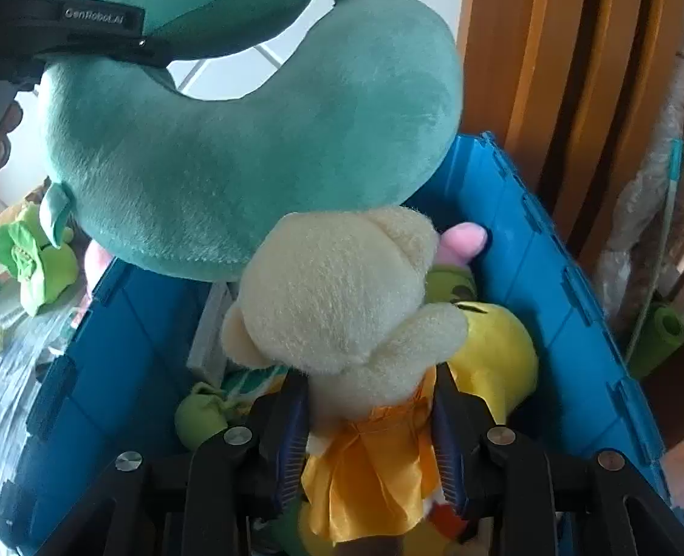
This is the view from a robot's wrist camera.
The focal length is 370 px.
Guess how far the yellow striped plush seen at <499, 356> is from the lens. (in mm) ~278 millimeters
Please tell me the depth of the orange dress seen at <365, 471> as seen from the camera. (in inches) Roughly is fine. ~4 inches
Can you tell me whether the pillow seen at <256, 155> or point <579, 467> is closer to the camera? point <579, 467>
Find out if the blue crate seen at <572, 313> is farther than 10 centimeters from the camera yes
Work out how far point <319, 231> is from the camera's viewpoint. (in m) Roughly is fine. ~0.09 meters
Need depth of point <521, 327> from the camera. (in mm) ~303 millimeters
